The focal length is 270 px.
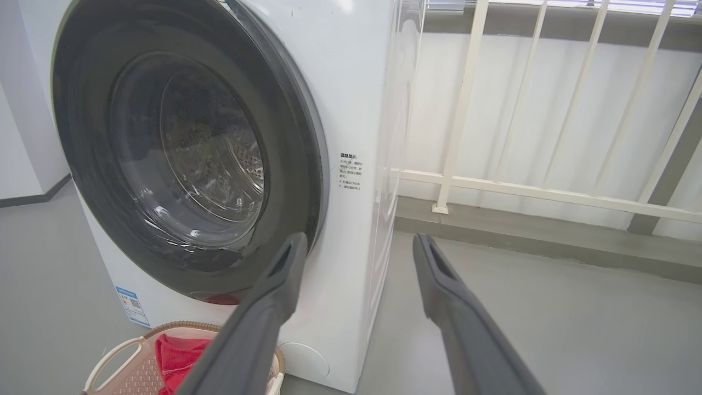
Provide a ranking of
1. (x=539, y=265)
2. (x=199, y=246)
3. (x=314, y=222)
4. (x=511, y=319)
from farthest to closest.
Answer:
(x=539, y=265), (x=511, y=319), (x=199, y=246), (x=314, y=222)

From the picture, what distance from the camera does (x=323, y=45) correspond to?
0.942 feet

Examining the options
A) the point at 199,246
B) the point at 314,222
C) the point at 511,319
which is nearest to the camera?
the point at 314,222

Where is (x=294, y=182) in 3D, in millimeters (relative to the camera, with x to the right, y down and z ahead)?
(-68, -46, 326)

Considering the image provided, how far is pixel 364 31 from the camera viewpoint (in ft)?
0.889

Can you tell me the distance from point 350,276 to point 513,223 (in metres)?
1.067

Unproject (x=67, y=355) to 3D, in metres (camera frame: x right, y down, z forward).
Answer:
(-0.653, 0.309, 0.587)

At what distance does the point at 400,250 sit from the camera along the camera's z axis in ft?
3.472

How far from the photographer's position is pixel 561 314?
789 mm

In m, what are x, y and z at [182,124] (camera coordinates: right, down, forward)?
(-0.284, -0.165, 0.451)

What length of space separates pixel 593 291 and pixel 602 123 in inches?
25.44

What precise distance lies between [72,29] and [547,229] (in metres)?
1.498

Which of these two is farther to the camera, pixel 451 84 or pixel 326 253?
pixel 451 84

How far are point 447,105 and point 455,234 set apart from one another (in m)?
0.543

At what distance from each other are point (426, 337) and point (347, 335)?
33.8 cm

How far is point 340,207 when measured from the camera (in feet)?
1.182

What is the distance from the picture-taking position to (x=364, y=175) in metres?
0.334

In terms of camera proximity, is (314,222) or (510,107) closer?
(314,222)

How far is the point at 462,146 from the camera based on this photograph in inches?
45.95

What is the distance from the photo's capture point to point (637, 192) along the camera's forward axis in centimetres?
106.4

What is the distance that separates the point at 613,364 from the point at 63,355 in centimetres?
131.9

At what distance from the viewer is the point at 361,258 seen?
0.384 metres

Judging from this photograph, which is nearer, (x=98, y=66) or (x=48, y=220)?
(x=98, y=66)
